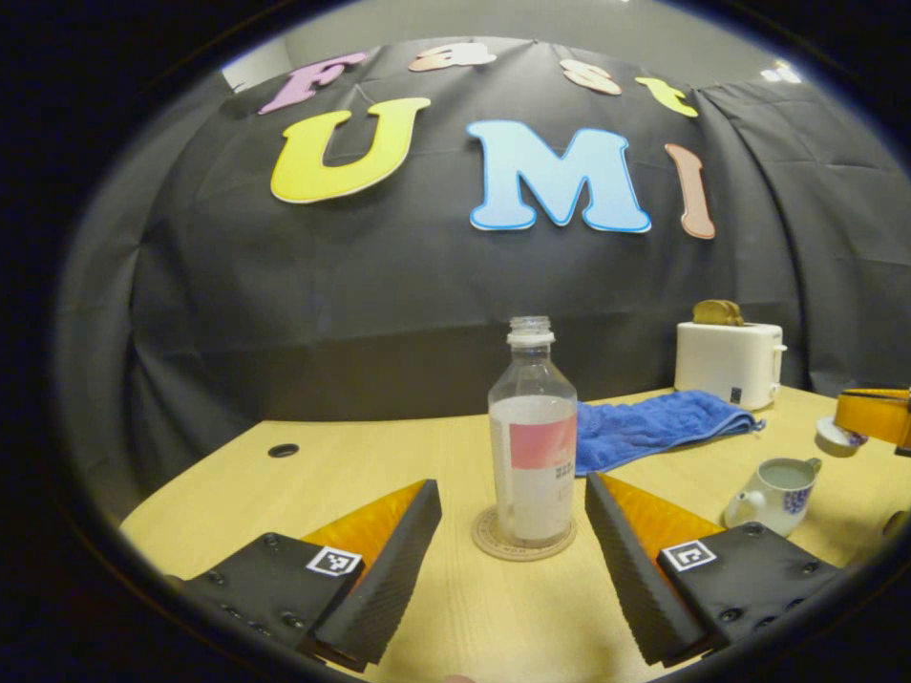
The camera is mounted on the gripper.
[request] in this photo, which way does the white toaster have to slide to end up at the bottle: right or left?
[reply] left
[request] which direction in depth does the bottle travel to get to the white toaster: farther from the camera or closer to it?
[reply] farther
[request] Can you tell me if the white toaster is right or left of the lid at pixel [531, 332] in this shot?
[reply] right
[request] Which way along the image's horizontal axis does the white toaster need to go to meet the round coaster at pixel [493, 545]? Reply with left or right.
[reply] left
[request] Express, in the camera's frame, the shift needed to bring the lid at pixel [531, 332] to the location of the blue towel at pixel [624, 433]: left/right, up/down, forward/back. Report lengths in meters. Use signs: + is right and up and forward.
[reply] 0.159, -0.150, 0.196
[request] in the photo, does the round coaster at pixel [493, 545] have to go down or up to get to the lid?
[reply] up
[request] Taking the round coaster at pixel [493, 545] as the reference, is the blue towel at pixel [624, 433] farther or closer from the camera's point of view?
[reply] farther
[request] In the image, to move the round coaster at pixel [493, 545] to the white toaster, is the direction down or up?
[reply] up
